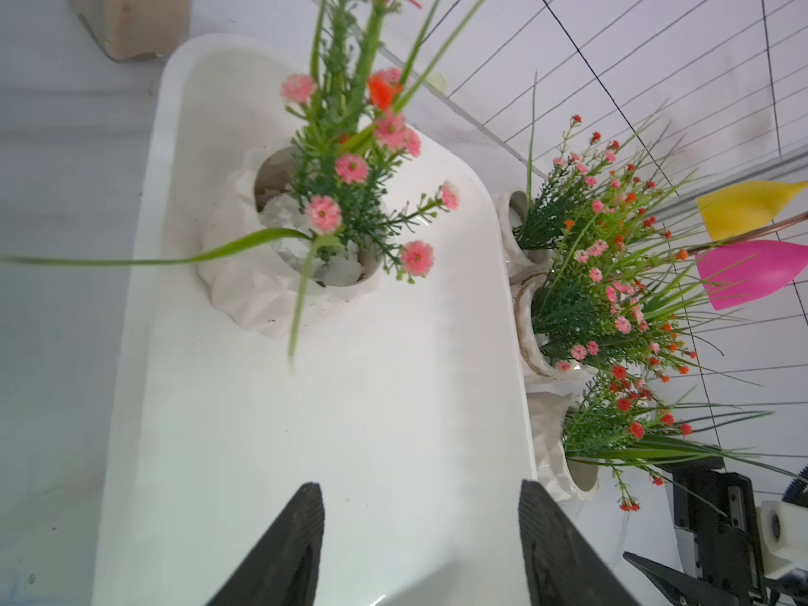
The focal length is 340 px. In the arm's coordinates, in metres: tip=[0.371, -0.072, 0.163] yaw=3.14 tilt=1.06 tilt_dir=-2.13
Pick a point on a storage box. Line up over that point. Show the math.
Storage box: at (386, 420)
Going straight down, the gripper lands at: (245, 470)
Gap right in the picture ≈ 0.098 m
Gap up in the picture ≈ 0.028 m
Picture right, in the arm's axes = (cos(yaw), sin(yaw)) = (cos(3.14), sin(3.14)) = (-1.000, 0.002)
Picture up, in the arm's axes = (-sin(yaw), cos(yaw)) = (-0.002, -1.000)
Move = gap right · picture right + gap up · picture up = 0.098 · (-1.000, 0.002) + 0.028 · (-0.002, -1.000) = (-0.098, -0.028) m
Target = tip + move = (0.371, -0.072) + (-0.098, -0.028) = (0.273, -0.100) m
Length of the move = √((-0.098)² + (-0.028)²) = 0.102 m
Lined up before moving (within 0.02 m)? 0.102 ≥ 0.02, so no
